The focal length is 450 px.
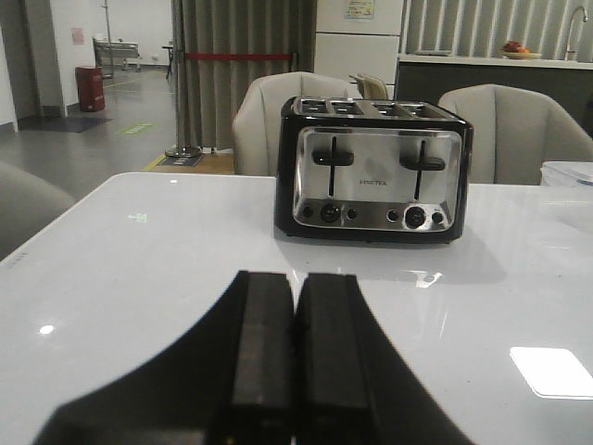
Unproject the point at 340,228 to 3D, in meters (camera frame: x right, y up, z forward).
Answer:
(0.059, -0.036, 0.620)

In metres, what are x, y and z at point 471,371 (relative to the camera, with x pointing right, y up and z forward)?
(0.152, -0.148, 0.399)

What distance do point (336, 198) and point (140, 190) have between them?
39.5 centimetres

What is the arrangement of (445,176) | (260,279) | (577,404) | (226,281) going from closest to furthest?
(260,279) → (577,404) → (226,281) → (445,176)

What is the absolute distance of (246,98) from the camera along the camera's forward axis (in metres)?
1.484

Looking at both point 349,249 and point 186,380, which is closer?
point 186,380

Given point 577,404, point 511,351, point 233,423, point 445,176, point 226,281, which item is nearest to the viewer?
point 233,423

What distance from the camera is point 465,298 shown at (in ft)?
1.696

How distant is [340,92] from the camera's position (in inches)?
61.12

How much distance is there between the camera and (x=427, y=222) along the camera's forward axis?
0.619m

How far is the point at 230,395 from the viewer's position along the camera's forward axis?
0.070 m

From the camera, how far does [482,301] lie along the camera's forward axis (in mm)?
510

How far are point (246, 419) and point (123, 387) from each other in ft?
0.062

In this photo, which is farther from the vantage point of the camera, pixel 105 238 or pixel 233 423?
pixel 105 238

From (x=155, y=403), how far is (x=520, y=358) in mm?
435

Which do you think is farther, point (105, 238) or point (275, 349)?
point (105, 238)

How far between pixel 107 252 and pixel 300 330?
0.553m

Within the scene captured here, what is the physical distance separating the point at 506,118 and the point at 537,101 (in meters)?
0.100

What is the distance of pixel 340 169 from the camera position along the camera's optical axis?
0.605 metres

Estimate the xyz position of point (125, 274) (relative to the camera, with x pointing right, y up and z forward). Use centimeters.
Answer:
(-20.2, -8.6, 53.6)

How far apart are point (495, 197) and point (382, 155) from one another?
0.381m

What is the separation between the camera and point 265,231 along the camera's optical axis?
0.674 m

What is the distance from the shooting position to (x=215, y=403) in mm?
65
